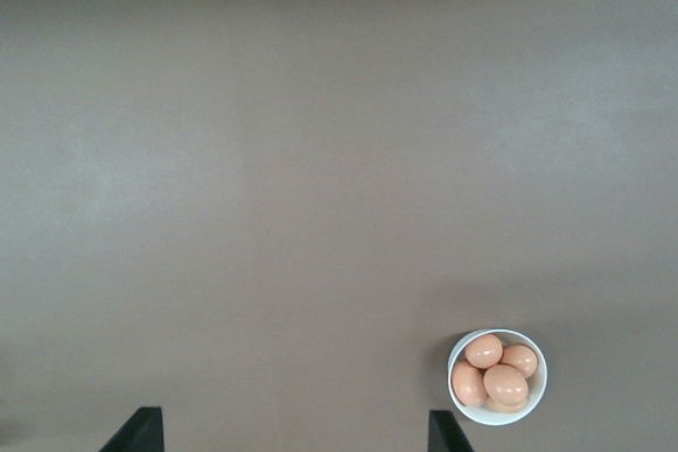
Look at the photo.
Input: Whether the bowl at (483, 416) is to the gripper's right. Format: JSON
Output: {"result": true}
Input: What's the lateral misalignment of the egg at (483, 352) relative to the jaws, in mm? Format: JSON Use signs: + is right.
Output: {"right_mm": 196}
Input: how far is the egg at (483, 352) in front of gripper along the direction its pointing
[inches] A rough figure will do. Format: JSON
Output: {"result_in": 14}
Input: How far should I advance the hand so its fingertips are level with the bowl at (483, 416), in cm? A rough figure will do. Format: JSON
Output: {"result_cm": 36}
